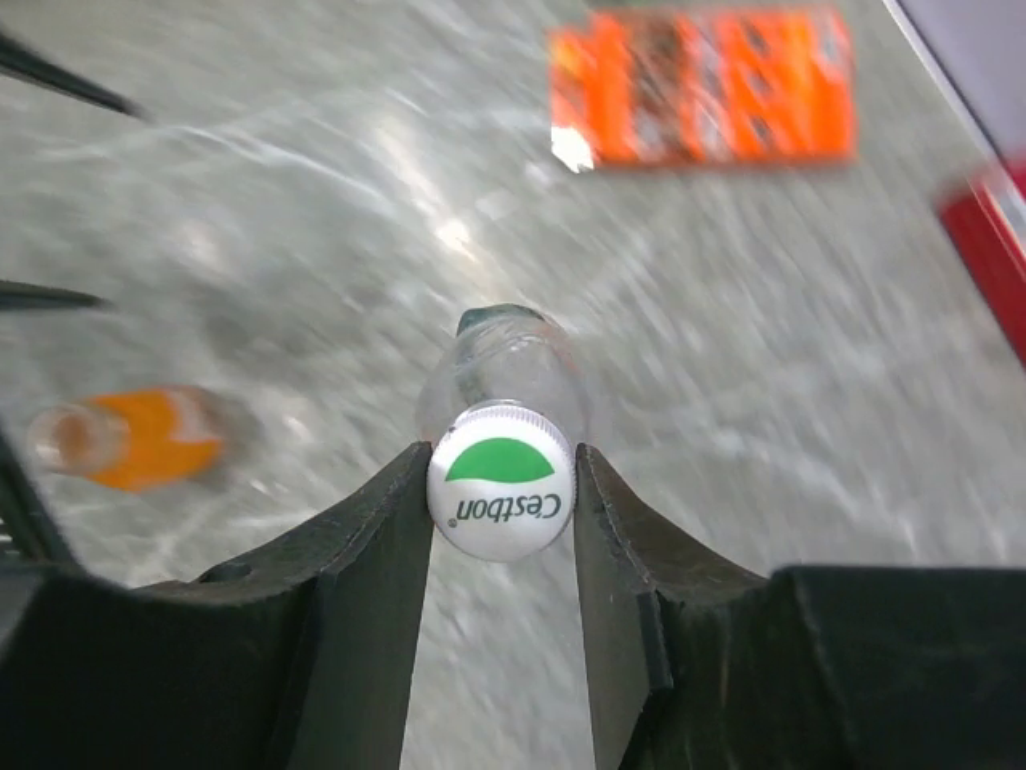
If the image is turned a quarter turn clockwise, does the stubby translucent bottle at (504,409) end up higher or lower than the orange bottle at (133,441)?
lower
If the arm must stay on the far side of the orange bottle at (133,441) from the stubby translucent bottle at (504,409), which side of the orange bottle at (133,441) should it be on, left or right?
left
Suppose a leash fixed at the camera lets a toy go as far as the orange bottle at (133,441) at most. Could the toy get to the stubby translucent bottle at (504,409)?
yes
